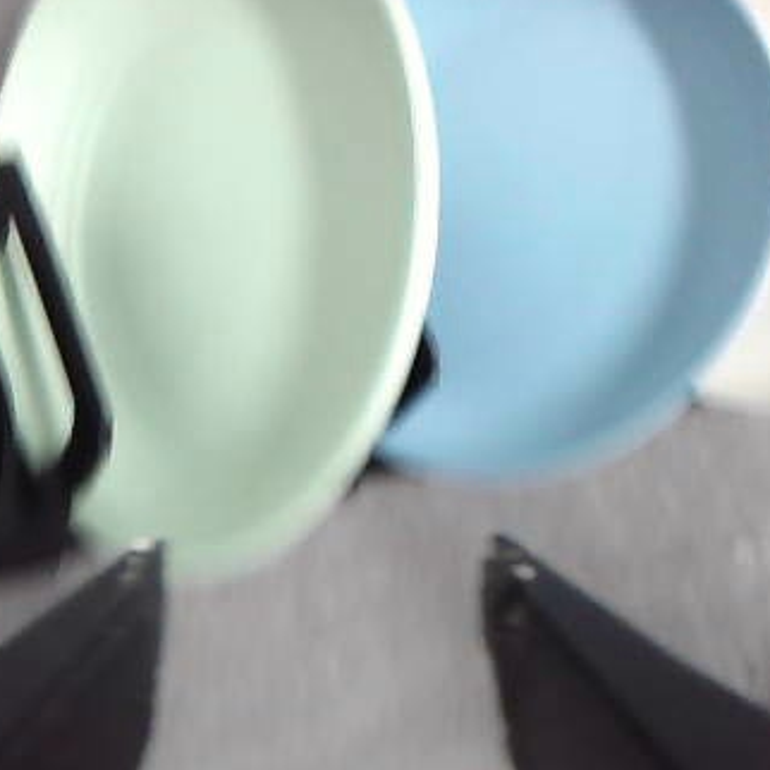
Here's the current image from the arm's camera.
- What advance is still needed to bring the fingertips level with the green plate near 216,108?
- Estimated 23.0 centimetres.
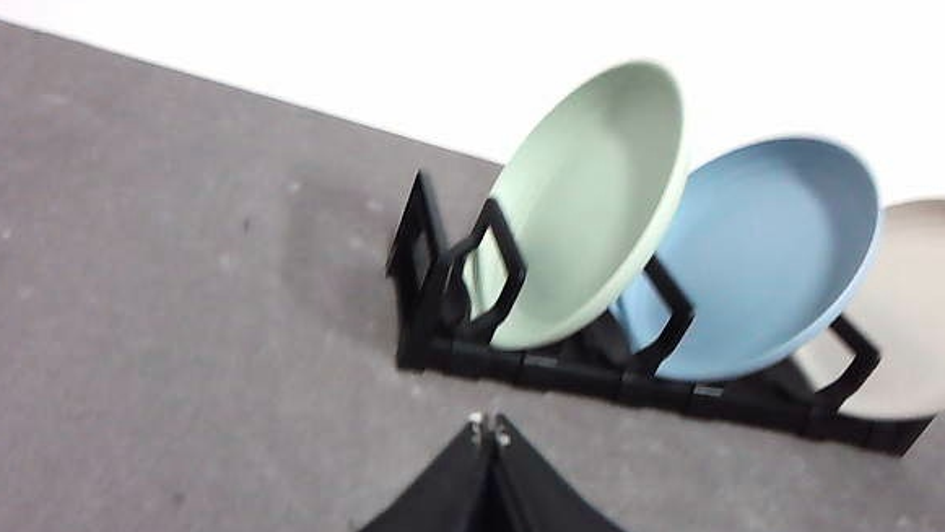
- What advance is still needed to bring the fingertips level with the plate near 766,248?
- Estimated 38.0 centimetres.
